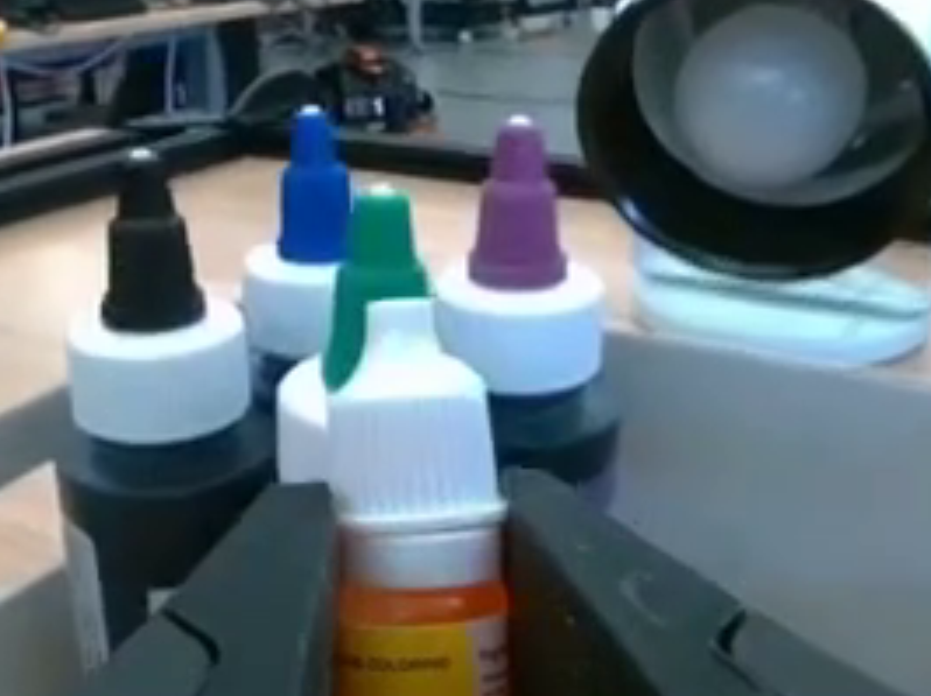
### Dragging the small food coloring bottle at <292, 264> to the left in the image: away from the centre or toward the centre?
Away from the centre.

### If a robot cleared objects in order of distance from the camera, nearest first, would the white cap at <411, 417> be cleared before the small food coloring bottle at <292, 264>?
Yes.

### A graduated filter darkens the photo progressively toward its top edge. Which of the small food coloring bottle at <292, 264> or the white cap at <411, 417> gets darkened more?
The small food coloring bottle.

